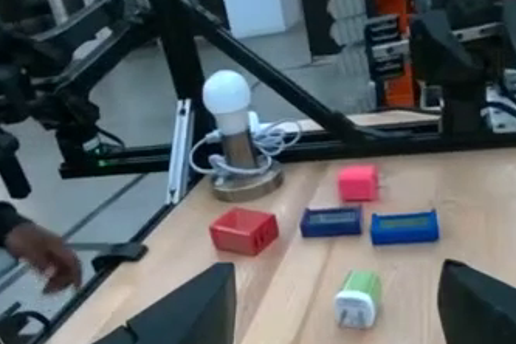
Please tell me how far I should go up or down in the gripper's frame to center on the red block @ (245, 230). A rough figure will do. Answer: down by 150 millimetres
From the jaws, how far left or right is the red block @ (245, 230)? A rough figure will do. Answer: left by 53 millimetres
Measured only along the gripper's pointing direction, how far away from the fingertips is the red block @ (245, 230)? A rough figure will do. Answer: ~360 millimetres
